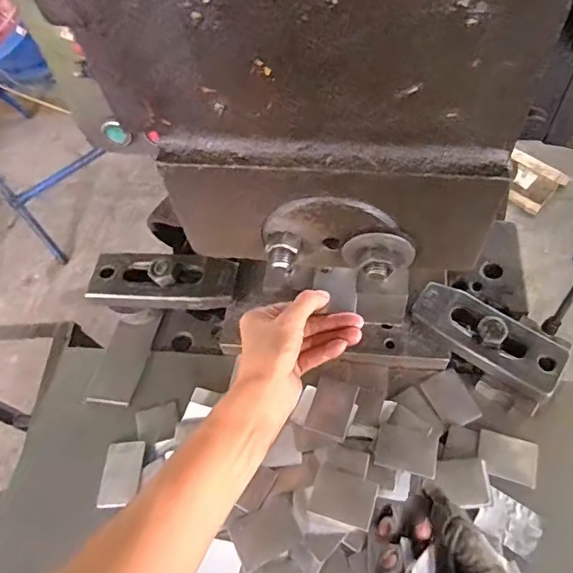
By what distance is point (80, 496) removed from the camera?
0.426m

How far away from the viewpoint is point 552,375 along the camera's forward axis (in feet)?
1.291

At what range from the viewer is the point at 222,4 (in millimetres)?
180

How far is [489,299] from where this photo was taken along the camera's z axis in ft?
1.593

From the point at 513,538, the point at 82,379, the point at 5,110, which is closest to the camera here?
the point at 513,538

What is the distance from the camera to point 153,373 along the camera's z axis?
47.6 centimetres

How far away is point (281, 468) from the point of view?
0.411 metres

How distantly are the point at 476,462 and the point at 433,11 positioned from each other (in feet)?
1.134

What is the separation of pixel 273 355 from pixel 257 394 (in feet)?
0.093

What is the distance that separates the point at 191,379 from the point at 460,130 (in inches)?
13.28

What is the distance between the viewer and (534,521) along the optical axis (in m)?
0.378

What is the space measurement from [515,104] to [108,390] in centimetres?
41.2

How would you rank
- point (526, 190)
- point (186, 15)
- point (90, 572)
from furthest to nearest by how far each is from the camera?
1. point (526, 190)
2. point (90, 572)
3. point (186, 15)

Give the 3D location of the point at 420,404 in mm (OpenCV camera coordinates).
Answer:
(118, 103, 436)

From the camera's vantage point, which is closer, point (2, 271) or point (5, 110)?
point (2, 271)

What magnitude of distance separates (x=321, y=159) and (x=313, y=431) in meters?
0.261

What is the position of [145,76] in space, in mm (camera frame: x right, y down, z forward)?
(-58, -88, 216)

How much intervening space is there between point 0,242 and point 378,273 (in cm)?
182.1

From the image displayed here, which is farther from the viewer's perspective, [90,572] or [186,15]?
[90,572]

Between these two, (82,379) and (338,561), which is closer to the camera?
(338,561)

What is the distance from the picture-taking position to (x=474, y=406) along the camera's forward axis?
434 millimetres

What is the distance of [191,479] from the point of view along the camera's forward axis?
1.003 ft

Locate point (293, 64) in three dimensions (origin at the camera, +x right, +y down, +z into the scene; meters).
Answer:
(0.003, -0.086, 0.195)
